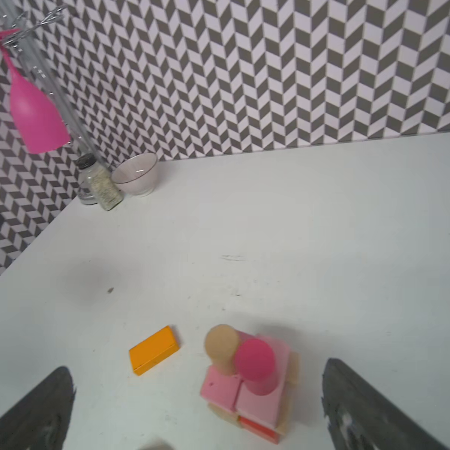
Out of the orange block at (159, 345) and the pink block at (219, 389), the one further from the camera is the orange block.
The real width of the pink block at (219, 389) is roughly 1.1 inches.
